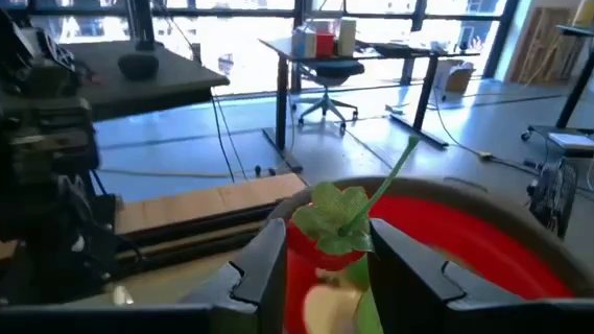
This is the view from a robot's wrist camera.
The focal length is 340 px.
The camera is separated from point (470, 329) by 5.1 cm.
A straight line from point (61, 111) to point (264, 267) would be 23.3 cm long.
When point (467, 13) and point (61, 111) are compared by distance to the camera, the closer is point (61, 111).
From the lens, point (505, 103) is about 391.8 cm away.
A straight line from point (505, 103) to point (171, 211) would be 434.3 cm long.
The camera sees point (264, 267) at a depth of 7.1 cm.
